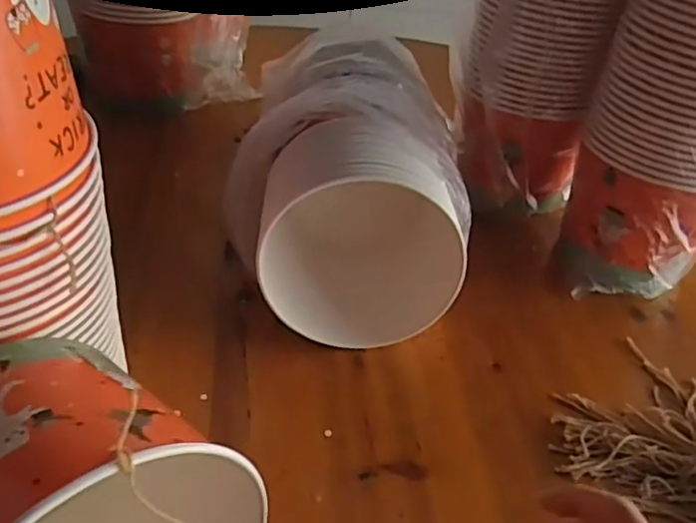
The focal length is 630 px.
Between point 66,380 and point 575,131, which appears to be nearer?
point 66,380

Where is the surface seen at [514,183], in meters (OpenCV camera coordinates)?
(0.184, -0.087, 0.704)

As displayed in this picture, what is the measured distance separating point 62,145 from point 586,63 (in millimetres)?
496

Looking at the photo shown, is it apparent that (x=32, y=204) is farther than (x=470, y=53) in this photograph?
No

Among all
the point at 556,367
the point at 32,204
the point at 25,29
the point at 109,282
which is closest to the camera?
the point at 25,29

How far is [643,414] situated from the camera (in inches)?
20.22

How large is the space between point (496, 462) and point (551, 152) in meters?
0.37

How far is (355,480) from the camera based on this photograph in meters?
0.45

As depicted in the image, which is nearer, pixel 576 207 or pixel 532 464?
pixel 532 464

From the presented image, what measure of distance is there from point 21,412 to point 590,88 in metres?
0.58

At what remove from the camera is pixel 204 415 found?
18.97 inches

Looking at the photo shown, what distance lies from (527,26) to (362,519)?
1.527ft

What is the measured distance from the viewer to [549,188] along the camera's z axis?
2.410 ft

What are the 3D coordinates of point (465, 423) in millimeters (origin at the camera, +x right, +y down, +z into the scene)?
(92, 127, 499)

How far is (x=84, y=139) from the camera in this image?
36.5 centimetres

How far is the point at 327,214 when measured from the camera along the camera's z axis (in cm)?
65.7

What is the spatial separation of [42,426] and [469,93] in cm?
56.2

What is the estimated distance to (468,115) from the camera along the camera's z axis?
0.72 m

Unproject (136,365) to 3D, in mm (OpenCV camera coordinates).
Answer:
(-170, 84, 510)

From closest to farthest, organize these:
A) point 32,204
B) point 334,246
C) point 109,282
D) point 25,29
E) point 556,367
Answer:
point 25,29
point 32,204
point 109,282
point 556,367
point 334,246

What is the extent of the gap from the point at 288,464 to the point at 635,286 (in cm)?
40.3

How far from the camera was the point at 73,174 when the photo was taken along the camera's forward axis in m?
0.36

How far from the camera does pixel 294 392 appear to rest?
0.51 m
